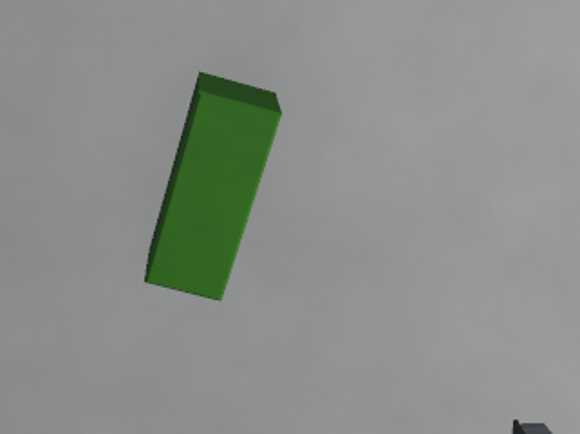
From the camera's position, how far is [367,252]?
360mm

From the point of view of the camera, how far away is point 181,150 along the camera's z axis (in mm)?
299

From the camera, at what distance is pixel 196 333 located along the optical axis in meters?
0.368

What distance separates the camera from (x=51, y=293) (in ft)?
1.159

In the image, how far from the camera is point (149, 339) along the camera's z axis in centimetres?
36.7

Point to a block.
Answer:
(212, 185)

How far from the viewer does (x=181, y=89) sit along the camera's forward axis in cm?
32.3
